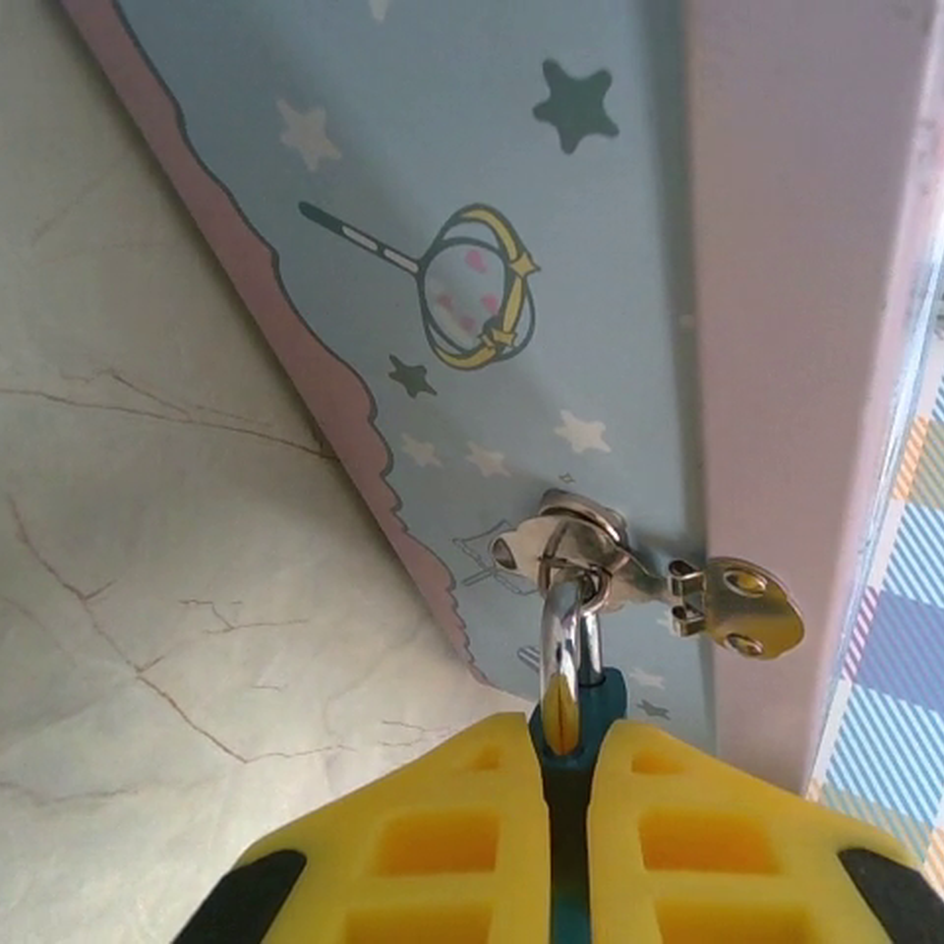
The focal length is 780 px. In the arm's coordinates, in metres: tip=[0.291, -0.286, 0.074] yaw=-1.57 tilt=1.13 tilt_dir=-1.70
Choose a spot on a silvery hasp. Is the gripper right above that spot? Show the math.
Silvery hasp: at (732, 600)
Where the gripper would land: (231, 628)
Offset right in the picture ≈ 0.021 m
Offset up in the picture ≈ 0.015 m
Picture right, in the arm's axes = (cos(yaw), sin(yaw)) = (cos(-1.57), sin(-1.57)) = (0.001, -1.000)
Picture up, in the arm's axes = (-sin(yaw), cos(yaw)) = (1.000, 0.001)
Move = offset right * picture right + offset up * picture up = 0.021 * (0.001, -1.000) + 0.015 * (1.000, 0.001) = (0.015, -0.021) m
Target = tip + move = (0.291, -0.286) + (0.015, -0.021) = (0.306, -0.307) m
Length of the move = sqrt(0.015^2 + (-0.021)^2) = 0.026 m
Lined up (within 0.02 m)? 0.026 >= 0.02, so no
